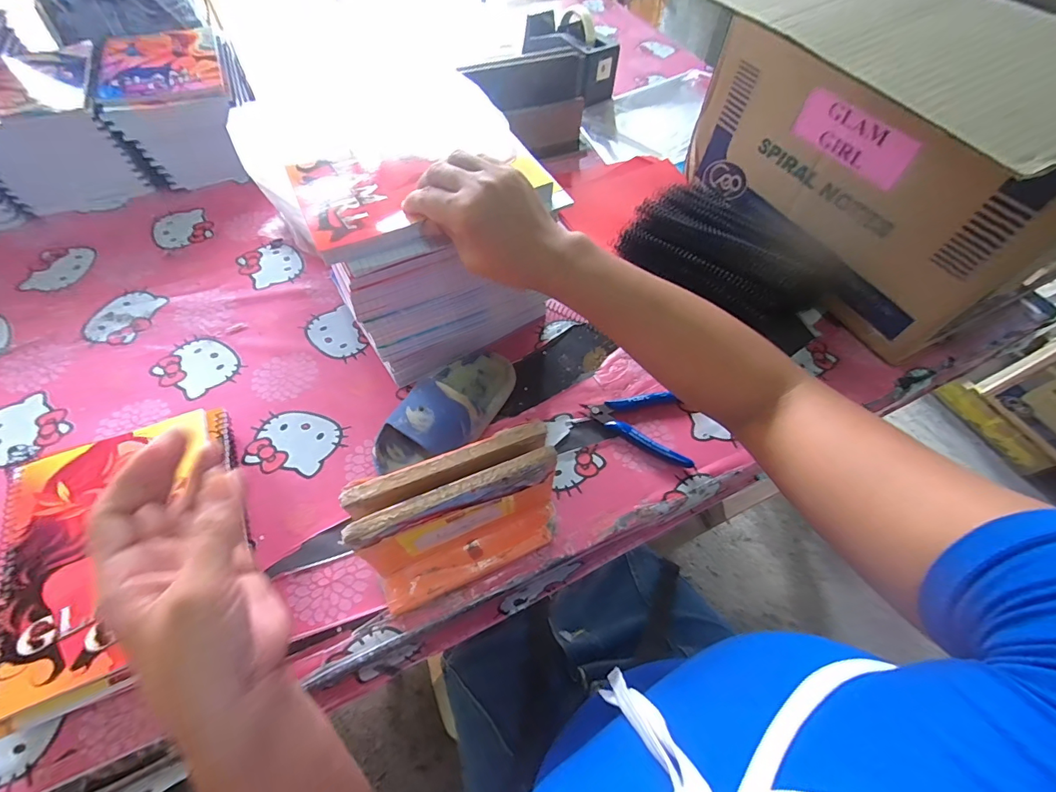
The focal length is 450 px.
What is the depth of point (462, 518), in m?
0.322
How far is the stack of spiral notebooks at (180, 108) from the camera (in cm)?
66.1
